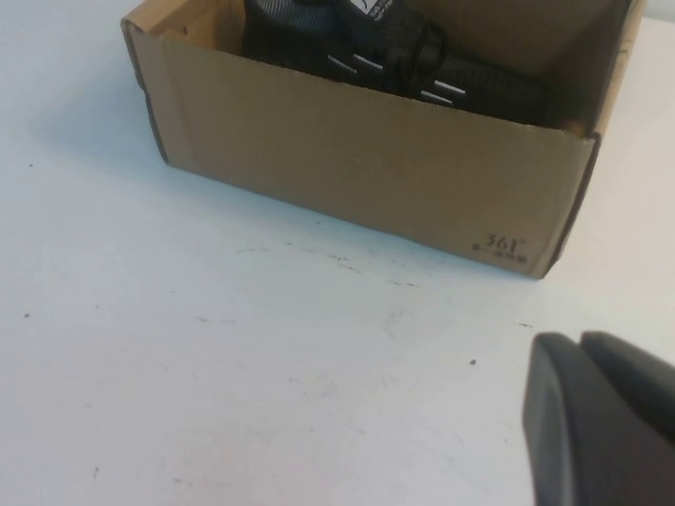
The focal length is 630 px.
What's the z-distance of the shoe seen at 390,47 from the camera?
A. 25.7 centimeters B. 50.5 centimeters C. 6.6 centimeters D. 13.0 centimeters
B

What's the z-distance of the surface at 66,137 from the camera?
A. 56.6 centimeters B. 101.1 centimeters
A

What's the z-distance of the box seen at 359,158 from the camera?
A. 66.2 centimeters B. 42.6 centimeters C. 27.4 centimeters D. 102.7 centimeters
B

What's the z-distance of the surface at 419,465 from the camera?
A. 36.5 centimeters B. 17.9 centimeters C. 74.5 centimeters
A

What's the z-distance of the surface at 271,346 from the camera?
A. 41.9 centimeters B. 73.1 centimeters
A

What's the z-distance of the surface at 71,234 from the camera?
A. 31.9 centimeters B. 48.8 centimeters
B

